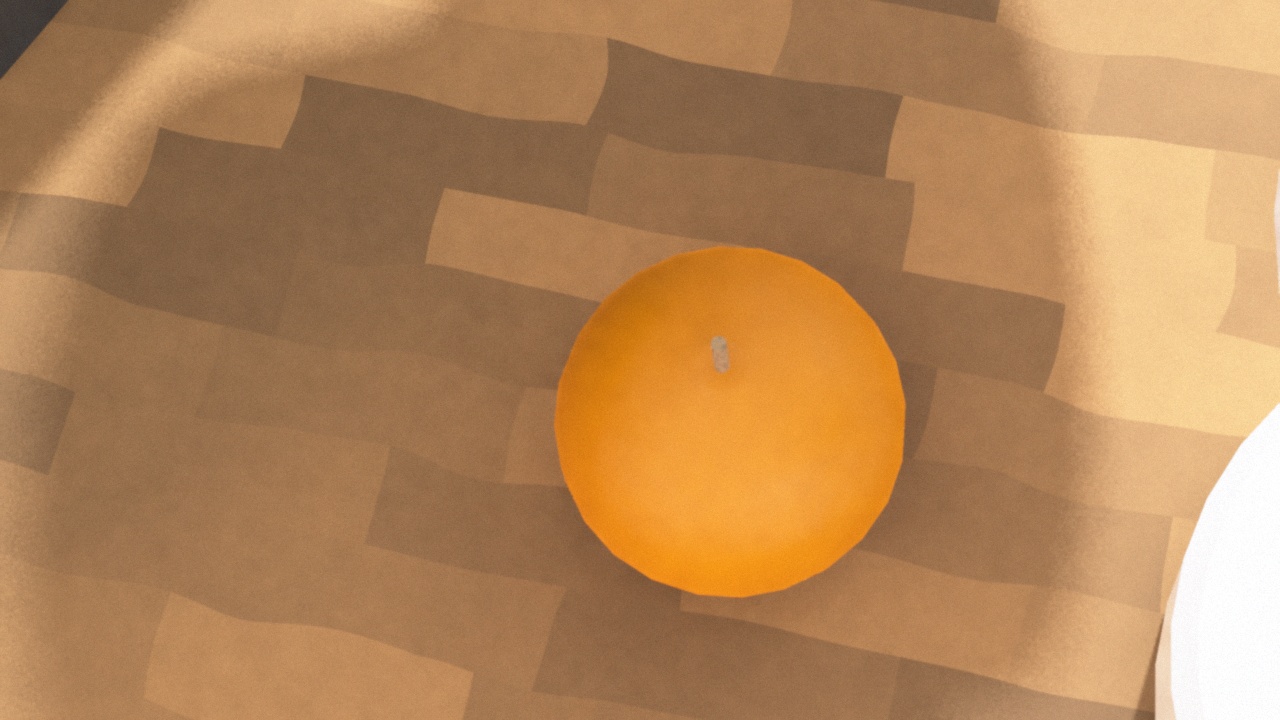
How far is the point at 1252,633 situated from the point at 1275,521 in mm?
19

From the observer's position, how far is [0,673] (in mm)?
494

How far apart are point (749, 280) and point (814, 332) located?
1.4 cm

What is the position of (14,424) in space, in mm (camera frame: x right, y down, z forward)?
(-117, 12, 511)

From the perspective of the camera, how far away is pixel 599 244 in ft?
1.69

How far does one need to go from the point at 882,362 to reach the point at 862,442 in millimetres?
16

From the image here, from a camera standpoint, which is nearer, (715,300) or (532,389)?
(715,300)

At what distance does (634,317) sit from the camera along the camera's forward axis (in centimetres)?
45.4

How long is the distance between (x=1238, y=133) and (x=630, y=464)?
0.14 meters

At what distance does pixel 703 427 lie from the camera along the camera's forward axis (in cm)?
44.3

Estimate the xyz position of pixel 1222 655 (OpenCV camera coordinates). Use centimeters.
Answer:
(9.4, 4.8, 44.3)

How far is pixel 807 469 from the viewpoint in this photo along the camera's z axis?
0.45m

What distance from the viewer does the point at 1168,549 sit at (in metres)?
0.49

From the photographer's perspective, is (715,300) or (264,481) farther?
(264,481)

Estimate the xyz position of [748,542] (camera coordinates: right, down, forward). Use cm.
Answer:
(1.8, 3.0, 44.8)

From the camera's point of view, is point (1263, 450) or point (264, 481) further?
point (264, 481)

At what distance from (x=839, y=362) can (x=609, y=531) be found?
4.8 centimetres

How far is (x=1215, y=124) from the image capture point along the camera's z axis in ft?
1.69

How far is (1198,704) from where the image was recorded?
0.44 meters

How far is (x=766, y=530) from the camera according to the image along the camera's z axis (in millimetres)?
447

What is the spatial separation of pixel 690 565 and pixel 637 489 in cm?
1.6
